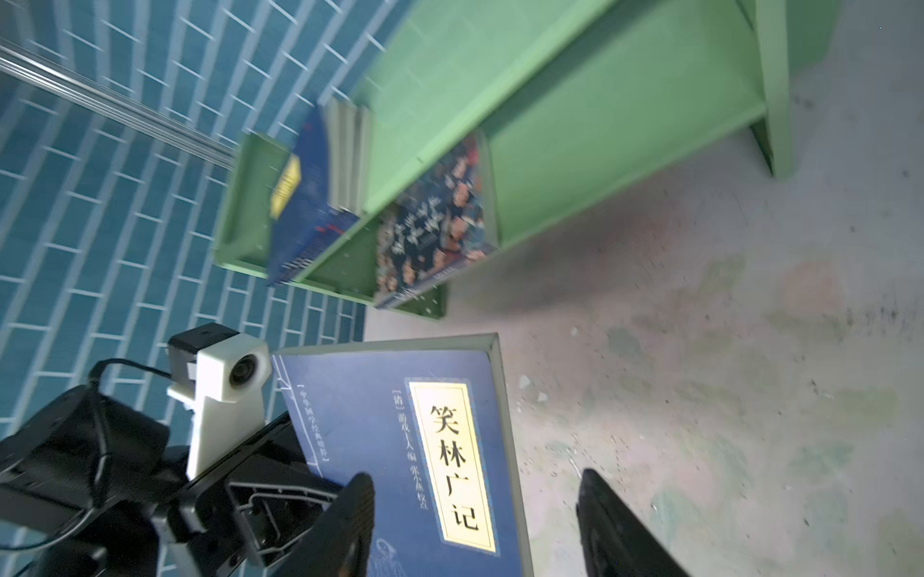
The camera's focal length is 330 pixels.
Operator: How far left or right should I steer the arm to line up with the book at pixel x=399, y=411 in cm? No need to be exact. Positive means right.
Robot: -3
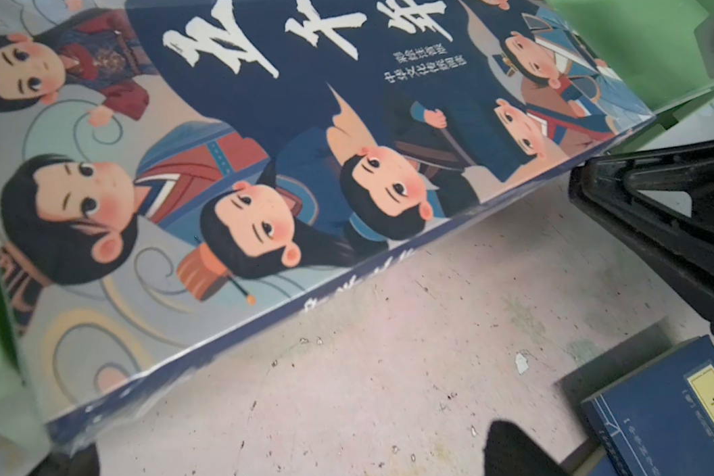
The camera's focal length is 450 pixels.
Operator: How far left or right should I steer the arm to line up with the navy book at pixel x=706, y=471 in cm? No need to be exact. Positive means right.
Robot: 25
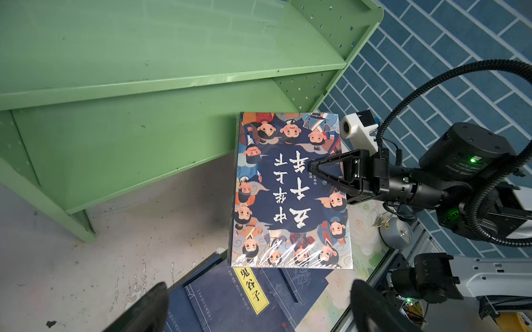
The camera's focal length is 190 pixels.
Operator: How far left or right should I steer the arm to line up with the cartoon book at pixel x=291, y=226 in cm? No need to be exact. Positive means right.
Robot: 5
